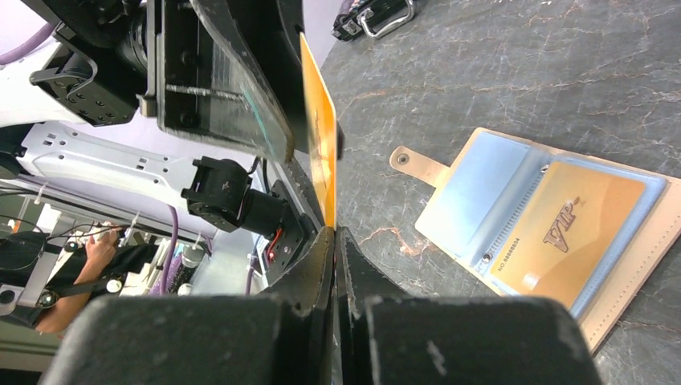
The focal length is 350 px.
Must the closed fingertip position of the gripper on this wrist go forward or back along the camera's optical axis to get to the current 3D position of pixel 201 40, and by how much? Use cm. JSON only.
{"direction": "forward", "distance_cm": 2.1}

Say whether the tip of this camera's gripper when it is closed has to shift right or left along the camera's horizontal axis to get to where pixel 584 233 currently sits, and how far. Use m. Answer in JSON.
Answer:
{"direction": "right", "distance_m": 0.140}

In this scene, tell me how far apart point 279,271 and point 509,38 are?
1.273ft

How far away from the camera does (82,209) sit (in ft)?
2.293

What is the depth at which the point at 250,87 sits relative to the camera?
0.150 metres

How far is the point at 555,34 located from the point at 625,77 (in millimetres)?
77

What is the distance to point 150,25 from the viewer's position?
176mm

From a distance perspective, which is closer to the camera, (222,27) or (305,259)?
(305,259)

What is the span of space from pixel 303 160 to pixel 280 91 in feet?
1.369

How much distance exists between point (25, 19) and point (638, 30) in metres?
0.788

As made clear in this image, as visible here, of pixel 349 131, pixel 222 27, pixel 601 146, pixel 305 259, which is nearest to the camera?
pixel 305 259

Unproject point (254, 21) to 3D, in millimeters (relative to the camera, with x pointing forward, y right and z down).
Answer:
(189, -46, -95)

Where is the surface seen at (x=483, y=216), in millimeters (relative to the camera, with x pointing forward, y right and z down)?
(254, 106, 17)

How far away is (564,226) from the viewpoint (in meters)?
0.205

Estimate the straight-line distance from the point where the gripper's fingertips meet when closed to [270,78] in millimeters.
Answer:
95

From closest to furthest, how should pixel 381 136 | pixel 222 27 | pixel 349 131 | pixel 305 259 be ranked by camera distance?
1. pixel 305 259
2. pixel 222 27
3. pixel 381 136
4. pixel 349 131

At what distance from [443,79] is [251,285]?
41.6 centimetres

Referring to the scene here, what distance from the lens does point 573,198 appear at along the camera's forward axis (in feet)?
0.676

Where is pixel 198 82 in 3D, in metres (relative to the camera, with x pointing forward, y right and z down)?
(0.176, -0.071, -0.057)

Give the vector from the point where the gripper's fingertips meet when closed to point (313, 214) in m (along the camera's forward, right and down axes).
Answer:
(0.345, -0.035, 0.012)

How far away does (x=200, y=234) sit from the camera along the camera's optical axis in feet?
2.786

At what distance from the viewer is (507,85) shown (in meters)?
0.292

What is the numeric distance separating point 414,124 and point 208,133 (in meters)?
0.256

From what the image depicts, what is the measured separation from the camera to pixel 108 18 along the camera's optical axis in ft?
0.713

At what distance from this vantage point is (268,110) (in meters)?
0.145

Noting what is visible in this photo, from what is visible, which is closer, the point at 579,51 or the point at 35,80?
the point at 579,51

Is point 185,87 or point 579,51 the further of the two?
point 579,51
